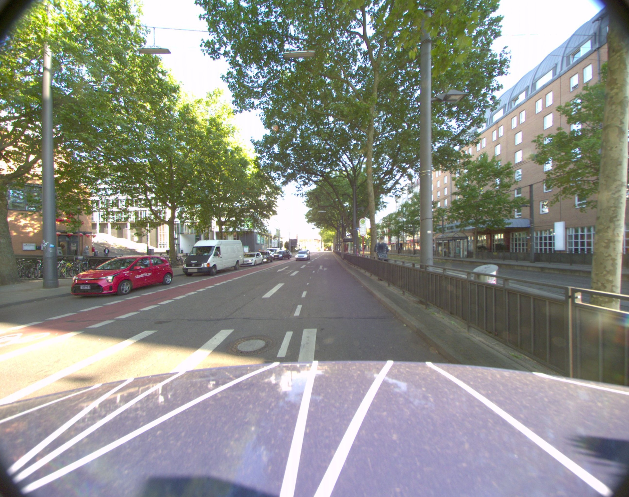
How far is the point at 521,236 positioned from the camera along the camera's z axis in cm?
3306

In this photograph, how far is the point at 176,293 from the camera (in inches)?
366

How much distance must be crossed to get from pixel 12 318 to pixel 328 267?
16507mm

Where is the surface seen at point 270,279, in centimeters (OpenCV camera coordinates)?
(-264, 164, 1293)

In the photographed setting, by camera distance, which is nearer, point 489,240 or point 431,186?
point 431,186

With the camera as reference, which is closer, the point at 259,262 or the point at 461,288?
the point at 461,288

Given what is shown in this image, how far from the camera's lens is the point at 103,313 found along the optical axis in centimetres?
640

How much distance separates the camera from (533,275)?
1321 centimetres

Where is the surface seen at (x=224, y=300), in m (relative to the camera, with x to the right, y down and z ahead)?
(-3.17, 1.71, 7.63)

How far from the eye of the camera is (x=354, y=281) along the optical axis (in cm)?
1093

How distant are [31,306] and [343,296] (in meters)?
10.6

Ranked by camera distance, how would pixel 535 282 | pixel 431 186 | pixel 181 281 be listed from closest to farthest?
pixel 431 186 < pixel 535 282 < pixel 181 281

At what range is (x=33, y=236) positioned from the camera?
89.9 feet

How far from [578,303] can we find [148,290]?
16.0 m

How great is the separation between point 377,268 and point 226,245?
12312 mm

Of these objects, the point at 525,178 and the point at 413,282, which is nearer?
the point at 413,282

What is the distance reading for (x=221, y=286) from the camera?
10.7 meters

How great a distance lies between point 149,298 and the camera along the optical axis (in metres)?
8.23

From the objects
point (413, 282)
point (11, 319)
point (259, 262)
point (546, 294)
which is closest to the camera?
point (413, 282)

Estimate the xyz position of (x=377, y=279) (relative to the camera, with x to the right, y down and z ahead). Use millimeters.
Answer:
(2561, 1170, 9128)

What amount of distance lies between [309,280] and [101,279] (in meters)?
8.35

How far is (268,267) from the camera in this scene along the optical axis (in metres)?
22.3

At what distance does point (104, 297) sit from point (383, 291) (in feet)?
32.0
